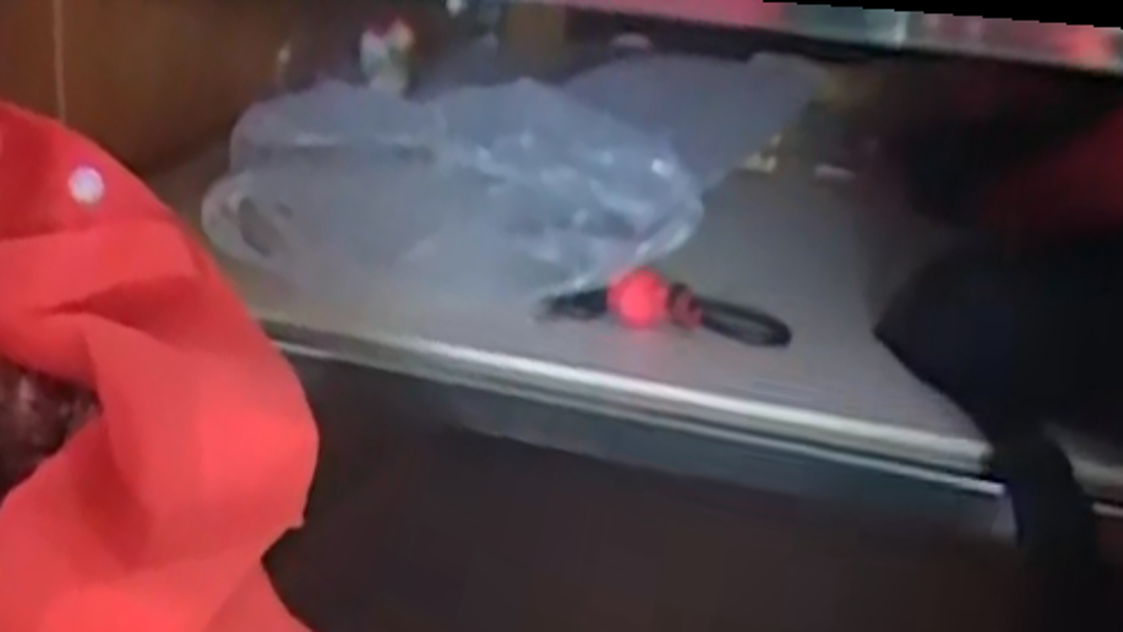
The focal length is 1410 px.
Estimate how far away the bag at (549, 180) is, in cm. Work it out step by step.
Endpoints: (208, 192), (760, 150)
Physical span ≈ 27.2 cm
Span in the image = √((760 - 208)² + (192 - 150)²) = 554 px
Distance from the camera = focal length · physical span / span in the image = 1410 · 27.2 / 554 = 69.2 cm
